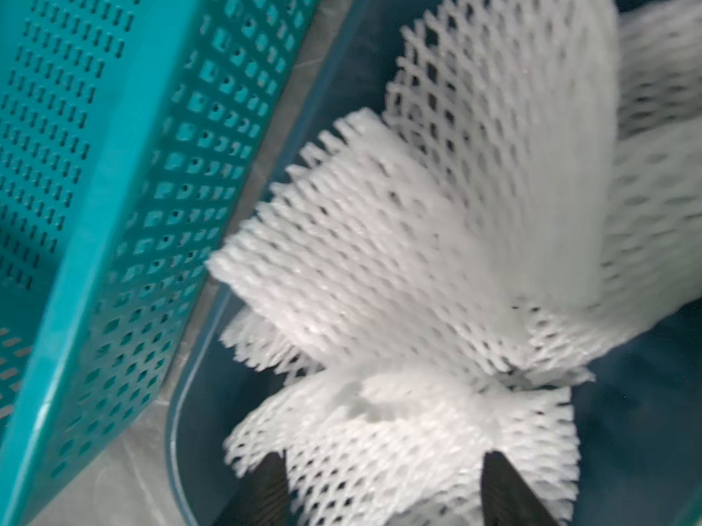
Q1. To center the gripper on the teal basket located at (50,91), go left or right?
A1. left

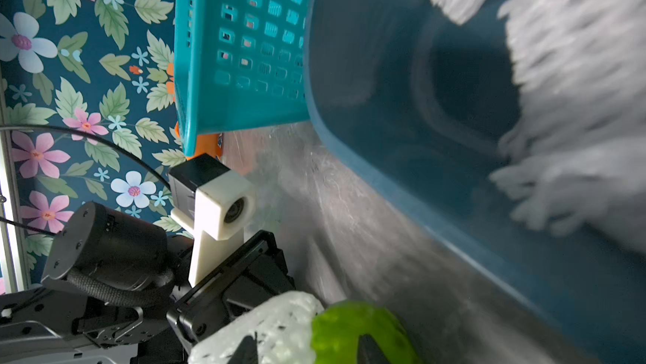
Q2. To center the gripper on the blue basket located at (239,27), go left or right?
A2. left

